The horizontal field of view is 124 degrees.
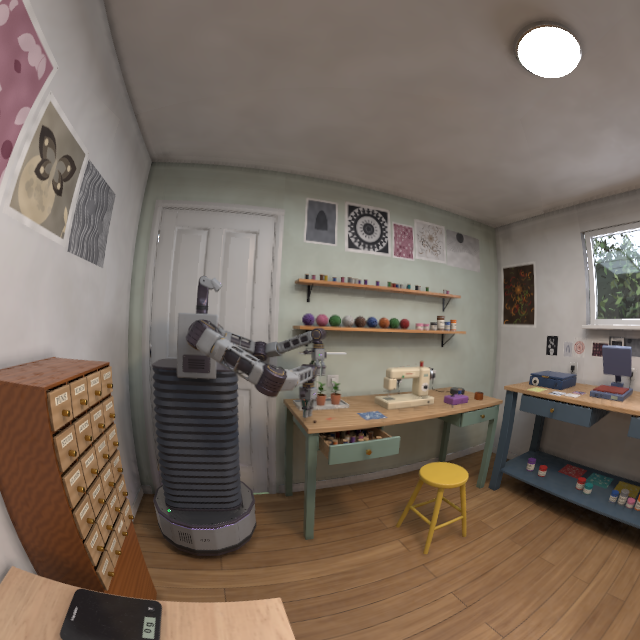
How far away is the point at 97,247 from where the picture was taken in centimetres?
106.3

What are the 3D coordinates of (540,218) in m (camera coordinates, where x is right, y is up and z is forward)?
(2.037, 0.938, 2.095)

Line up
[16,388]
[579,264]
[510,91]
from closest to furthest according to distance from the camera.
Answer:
[16,388], [510,91], [579,264]

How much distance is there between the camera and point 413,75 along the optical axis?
930 mm

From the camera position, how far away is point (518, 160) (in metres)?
1.399

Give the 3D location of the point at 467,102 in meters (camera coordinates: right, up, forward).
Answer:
(0.709, 1.045, 1.028)

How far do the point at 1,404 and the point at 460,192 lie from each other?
9.004ft

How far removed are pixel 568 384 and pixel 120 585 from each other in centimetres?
269.1

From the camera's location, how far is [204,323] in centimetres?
114.7

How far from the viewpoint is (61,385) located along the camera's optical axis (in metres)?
0.502

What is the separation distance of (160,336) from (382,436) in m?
1.469

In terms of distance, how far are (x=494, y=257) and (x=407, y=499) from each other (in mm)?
2413

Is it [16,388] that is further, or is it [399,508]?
[399,508]

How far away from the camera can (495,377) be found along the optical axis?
262.3 cm

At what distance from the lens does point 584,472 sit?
1397mm

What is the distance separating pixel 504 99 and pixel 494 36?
40.2 centimetres

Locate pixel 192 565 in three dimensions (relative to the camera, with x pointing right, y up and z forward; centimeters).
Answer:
(-65.1, -125.4, 104.6)

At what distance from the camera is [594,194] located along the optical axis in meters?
1.454

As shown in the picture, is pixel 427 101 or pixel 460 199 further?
pixel 460 199

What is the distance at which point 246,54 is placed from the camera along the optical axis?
0.841 m

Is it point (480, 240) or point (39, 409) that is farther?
point (480, 240)

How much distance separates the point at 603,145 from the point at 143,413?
3.318 m

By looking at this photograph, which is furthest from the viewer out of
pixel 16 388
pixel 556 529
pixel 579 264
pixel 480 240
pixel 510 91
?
pixel 480 240
